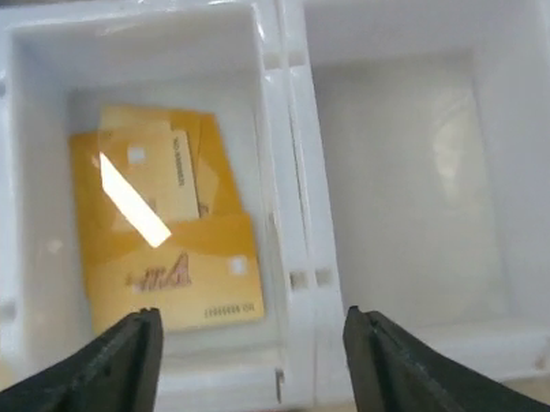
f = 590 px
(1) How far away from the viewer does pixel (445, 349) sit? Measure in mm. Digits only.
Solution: 263
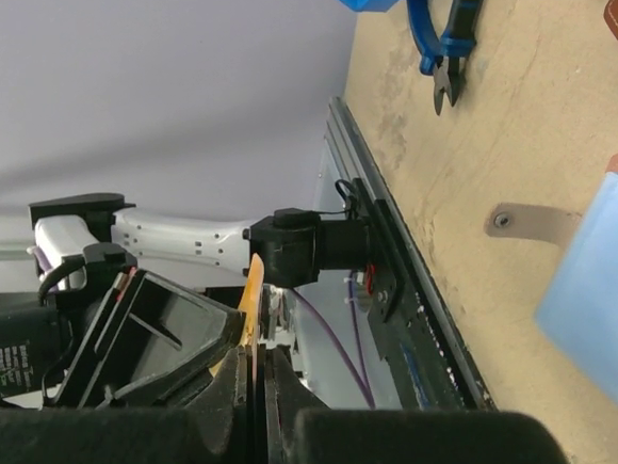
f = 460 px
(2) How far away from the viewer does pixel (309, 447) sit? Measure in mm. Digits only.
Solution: 42
